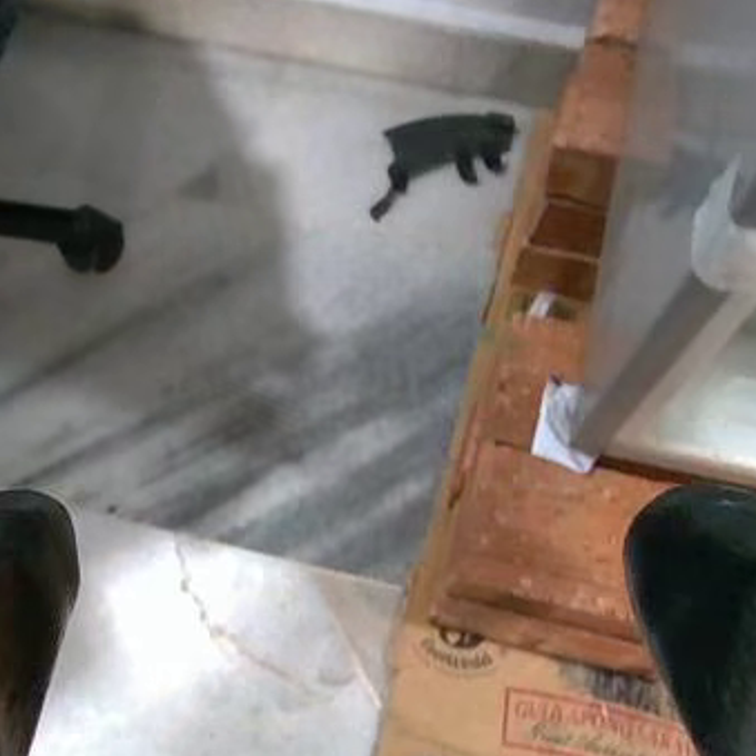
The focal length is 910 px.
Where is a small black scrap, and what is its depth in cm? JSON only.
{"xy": [429, 143], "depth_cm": 83.2}
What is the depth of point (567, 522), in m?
0.54
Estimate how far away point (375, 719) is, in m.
0.70
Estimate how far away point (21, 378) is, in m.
0.81
